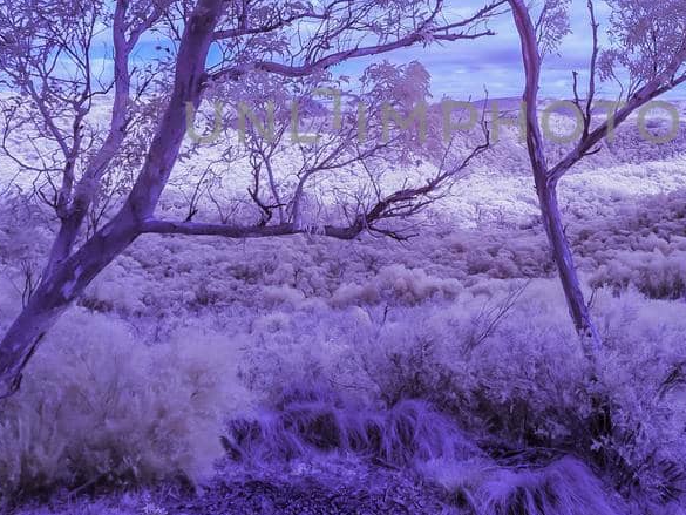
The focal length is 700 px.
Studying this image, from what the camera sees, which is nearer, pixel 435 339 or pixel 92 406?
pixel 92 406

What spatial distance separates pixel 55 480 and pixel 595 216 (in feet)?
62.2

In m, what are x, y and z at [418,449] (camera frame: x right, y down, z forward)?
(0.63, 1.35, 5.54)

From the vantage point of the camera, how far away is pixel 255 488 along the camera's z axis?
203 inches

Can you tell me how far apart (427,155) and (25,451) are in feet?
11.5

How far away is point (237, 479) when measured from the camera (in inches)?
208

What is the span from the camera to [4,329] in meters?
8.38

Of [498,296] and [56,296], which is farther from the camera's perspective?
[498,296]

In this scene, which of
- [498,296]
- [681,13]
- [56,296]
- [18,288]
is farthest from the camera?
[498,296]

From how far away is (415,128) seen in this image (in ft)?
18.5

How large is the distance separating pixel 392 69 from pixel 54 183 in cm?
272

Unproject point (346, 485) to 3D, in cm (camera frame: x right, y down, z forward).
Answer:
(10, 144, 514)

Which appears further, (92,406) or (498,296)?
(498,296)

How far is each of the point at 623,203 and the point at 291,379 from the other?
730 inches

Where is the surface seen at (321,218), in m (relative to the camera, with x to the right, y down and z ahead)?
(-0.10, -0.33, 5.20)

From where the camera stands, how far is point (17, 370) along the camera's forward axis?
16.9 ft

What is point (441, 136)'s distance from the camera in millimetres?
6009

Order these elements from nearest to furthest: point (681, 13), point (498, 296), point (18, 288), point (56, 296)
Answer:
point (56, 296) < point (681, 13) < point (18, 288) < point (498, 296)

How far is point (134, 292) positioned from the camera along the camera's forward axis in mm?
14641

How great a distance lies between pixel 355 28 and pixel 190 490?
341 cm

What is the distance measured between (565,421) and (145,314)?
939 centimetres

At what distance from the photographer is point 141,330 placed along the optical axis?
10.4m

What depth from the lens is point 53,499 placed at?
16.2 ft
